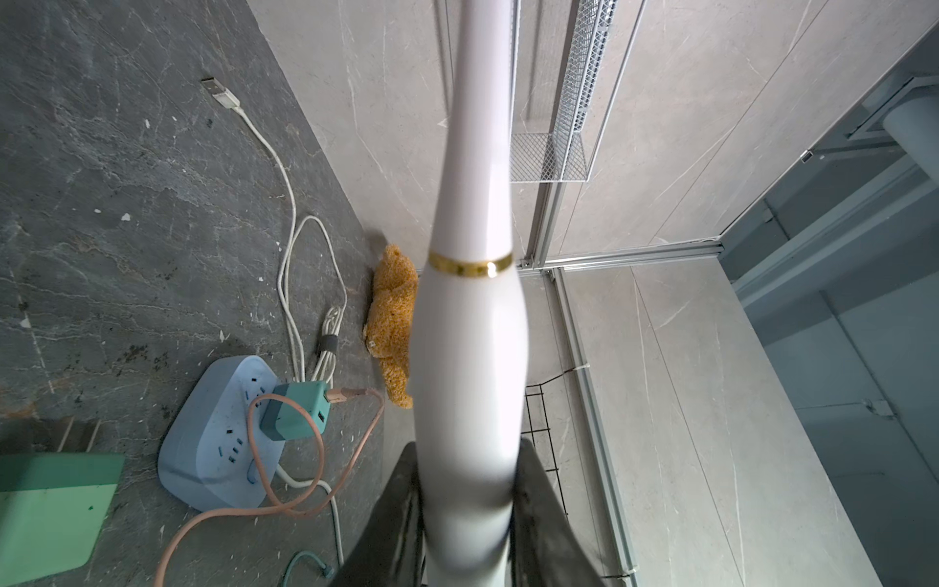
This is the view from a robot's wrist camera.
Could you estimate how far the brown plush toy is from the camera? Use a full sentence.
Looking through the camera, the brown plush toy is about 63 cm away.
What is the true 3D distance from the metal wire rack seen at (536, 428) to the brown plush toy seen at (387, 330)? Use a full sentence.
Between the metal wire rack seen at (536, 428) and the brown plush toy seen at (387, 330), the distance is 40 cm.
